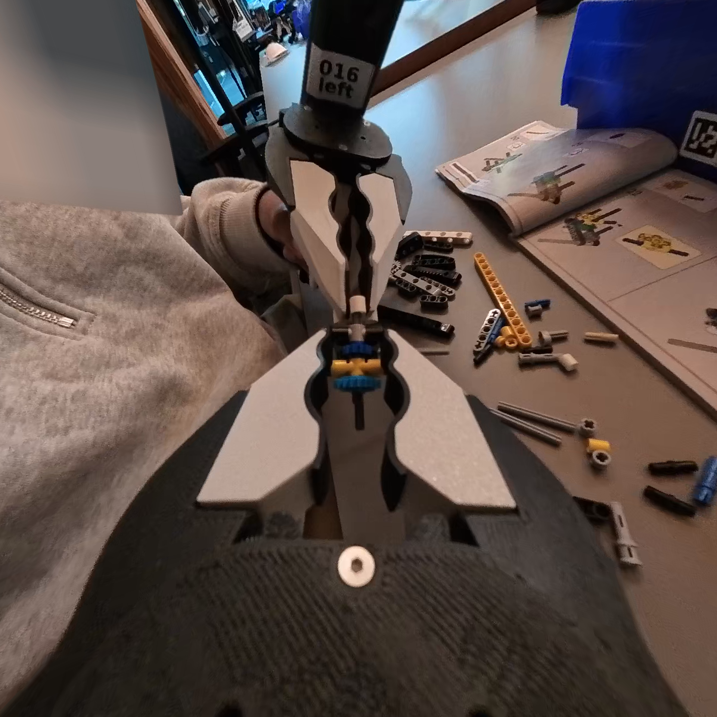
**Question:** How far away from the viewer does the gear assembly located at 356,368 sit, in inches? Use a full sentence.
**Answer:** Measured from the camera, the gear assembly located at 356,368 is 5.3 inches away.

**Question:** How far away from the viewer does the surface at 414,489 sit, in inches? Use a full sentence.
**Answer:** Measured from the camera, the surface at 414,489 is 2.7 inches away.

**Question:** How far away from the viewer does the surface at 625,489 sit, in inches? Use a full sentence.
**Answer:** Measured from the camera, the surface at 625,489 is 5.7 inches away.

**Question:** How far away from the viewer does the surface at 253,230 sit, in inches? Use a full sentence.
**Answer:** Measured from the camera, the surface at 253,230 is 10.5 inches away.

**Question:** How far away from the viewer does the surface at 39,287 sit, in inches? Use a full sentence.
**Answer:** Measured from the camera, the surface at 39,287 is 6.7 inches away.

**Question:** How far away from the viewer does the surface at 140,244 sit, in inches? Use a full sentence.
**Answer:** Measured from the camera, the surface at 140,244 is 8.7 inches away.

